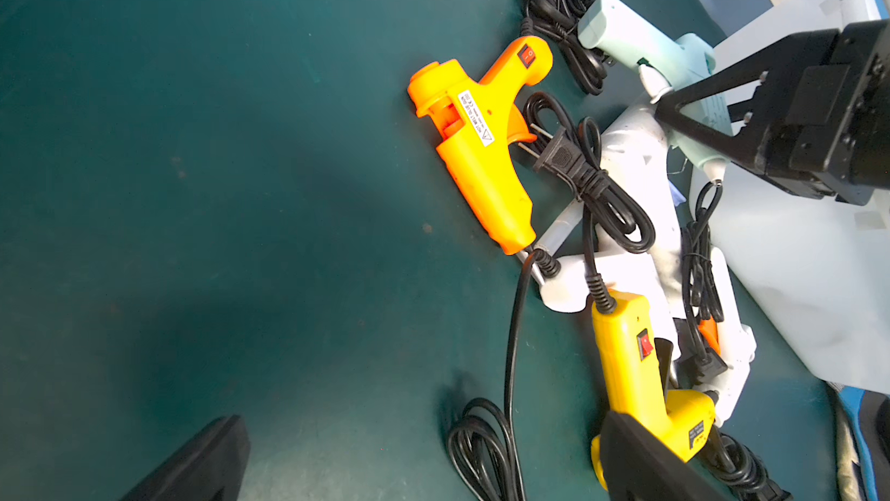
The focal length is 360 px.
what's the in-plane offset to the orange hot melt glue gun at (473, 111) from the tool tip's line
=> 0.021 m right, then 0.046 m up.
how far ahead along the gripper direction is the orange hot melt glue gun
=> 0.113 m.
